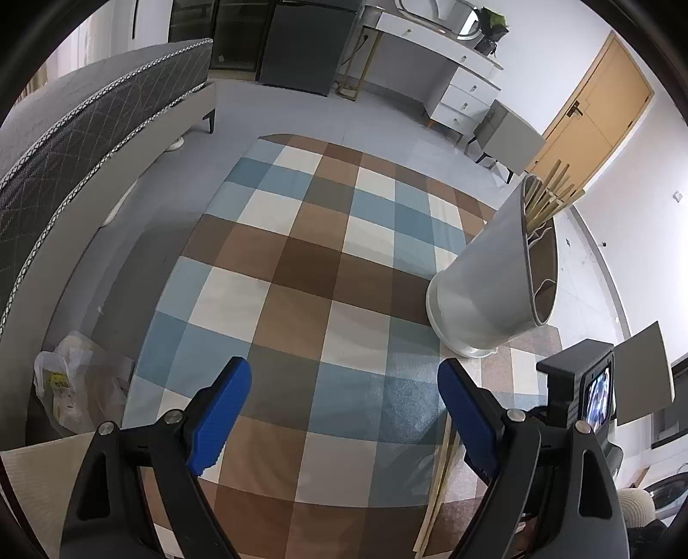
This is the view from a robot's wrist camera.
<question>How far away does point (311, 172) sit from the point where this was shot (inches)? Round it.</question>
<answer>Depth: 14 inches.</answer>
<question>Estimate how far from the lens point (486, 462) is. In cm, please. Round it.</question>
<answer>Somewhere near 6 centimeters.</answer>
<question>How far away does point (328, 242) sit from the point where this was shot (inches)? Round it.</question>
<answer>About 12 inches from the camera.</answer>
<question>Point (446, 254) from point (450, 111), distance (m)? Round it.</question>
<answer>That's roughly 1.66 meters.</answer>
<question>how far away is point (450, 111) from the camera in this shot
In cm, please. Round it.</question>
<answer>It's roughly 137 centimeters from the lens.</answer>
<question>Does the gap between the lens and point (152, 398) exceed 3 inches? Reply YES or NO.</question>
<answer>YES</answer>
